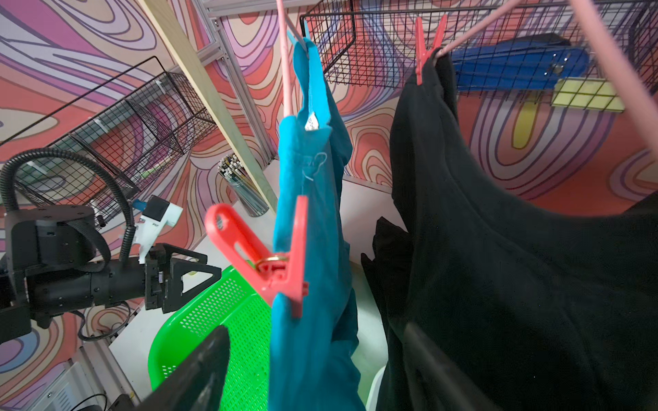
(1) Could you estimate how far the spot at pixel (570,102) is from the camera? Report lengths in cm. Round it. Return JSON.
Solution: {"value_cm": 23}
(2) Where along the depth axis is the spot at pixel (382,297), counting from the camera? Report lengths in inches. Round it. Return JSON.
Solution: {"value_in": 18}
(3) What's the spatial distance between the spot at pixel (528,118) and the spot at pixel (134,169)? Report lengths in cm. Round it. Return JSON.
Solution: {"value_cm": 83}
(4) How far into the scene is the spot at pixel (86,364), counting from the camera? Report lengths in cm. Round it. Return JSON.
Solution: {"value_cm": 56}
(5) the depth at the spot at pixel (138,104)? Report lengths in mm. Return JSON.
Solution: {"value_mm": 535}
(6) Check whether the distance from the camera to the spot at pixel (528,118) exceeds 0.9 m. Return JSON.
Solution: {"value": false}
